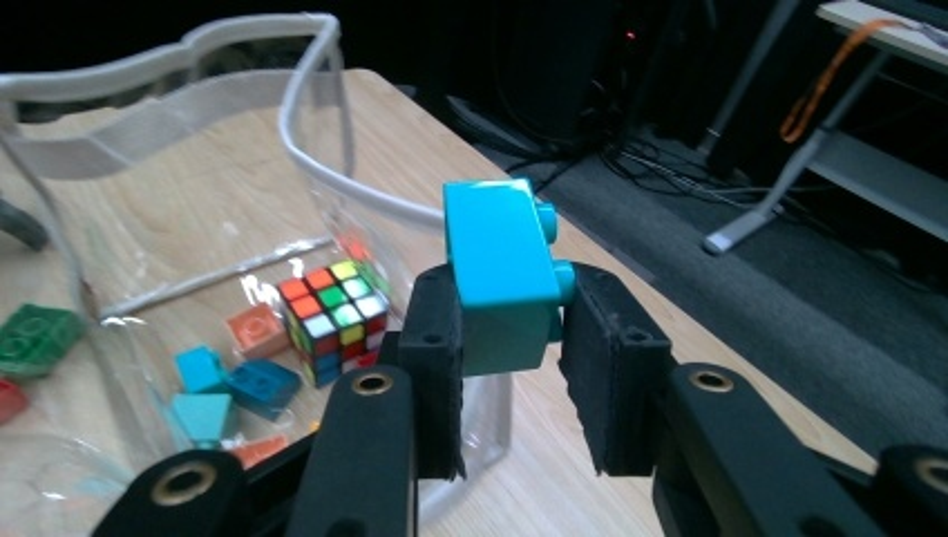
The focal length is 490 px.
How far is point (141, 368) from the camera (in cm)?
32.7
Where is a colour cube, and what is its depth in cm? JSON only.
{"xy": [336, 307], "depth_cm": 32.2}
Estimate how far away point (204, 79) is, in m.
0.279
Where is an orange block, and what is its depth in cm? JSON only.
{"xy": [256, 325], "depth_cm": 34.0}
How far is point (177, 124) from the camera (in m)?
0.278
